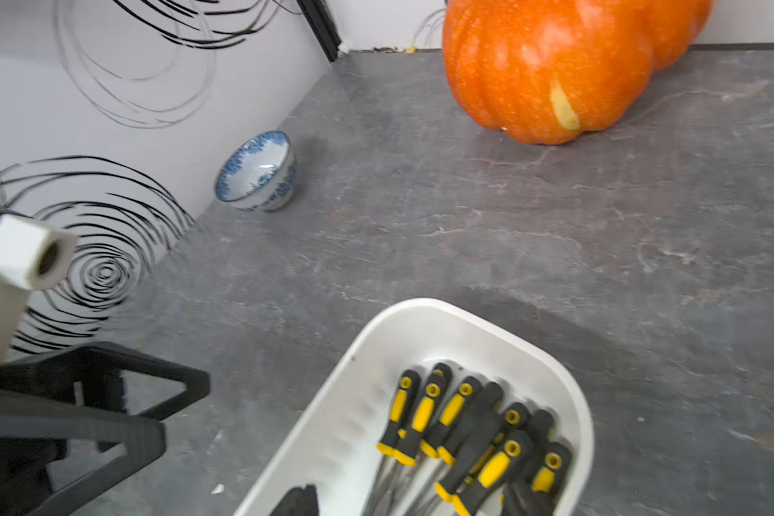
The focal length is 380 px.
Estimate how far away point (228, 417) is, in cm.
37.8
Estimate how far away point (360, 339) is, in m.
0.280
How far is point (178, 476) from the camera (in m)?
0.366
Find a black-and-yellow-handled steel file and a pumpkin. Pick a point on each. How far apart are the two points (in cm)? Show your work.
Black-and-yellow-handled steel file: pixel (410, 380), depth: about 30.3 cm
Pumpkin: pixel (566, 17), depth: about 28.1 cm
Difference in the image plane: about 27.8 cm
Depth difference = 30.3 - 28.1 = 2.2 cm
Total distance = sqrt(difference in the image plane^2 + depth difference^2) = sqrt(27.8^2 + 2.2^2) = 27.9 cm
